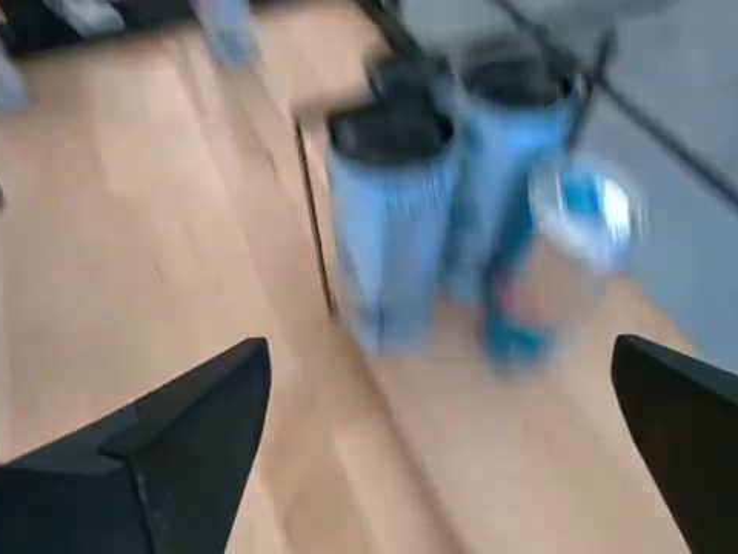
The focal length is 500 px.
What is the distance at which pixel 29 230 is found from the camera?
0.442 m

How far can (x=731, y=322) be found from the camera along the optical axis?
126.0cm

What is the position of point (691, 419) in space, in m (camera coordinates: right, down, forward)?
(0.053, 0.024, 0.080)

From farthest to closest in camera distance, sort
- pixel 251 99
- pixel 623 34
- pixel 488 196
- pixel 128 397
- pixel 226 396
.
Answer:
pixel 623 34, pixel 251 99, pixel 128 397, pixel 488 196, pixel 226 396

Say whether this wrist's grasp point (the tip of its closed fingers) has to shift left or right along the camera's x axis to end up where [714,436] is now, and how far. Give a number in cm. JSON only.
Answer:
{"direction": "right", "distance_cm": 3.7}

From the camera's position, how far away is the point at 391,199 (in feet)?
0.673

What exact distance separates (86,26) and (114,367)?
0.431 meters

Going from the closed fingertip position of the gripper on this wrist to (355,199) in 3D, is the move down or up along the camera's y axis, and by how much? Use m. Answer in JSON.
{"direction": "up", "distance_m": 0.051}

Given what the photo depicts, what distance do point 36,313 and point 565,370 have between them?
399 mm

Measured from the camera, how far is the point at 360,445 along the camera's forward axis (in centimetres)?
33.6

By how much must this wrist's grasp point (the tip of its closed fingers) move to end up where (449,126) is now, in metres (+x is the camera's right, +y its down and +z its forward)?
(0.018, -0.083, 0.104)

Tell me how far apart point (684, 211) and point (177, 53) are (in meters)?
1.495

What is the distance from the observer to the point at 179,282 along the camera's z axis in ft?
1.346

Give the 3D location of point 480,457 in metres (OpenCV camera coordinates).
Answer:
(0.073, 0.117, 0.321)

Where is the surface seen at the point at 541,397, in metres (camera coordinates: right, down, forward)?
(0.118, 0.083, 0.336)

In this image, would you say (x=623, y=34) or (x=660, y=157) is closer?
(x=660, y=157)

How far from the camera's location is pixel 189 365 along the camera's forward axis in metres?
0.370

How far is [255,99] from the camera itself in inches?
21.17

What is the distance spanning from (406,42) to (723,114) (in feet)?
5.714

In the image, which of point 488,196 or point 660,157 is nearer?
point 488,196

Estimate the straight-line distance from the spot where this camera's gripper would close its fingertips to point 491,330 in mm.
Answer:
236

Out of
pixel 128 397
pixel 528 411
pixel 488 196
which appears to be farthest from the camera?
pixel 128 397

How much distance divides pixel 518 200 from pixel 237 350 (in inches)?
7.53

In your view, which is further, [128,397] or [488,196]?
[128,397]

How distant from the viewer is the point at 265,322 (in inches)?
15.29

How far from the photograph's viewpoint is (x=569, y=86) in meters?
0.227

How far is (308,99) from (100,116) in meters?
0.212
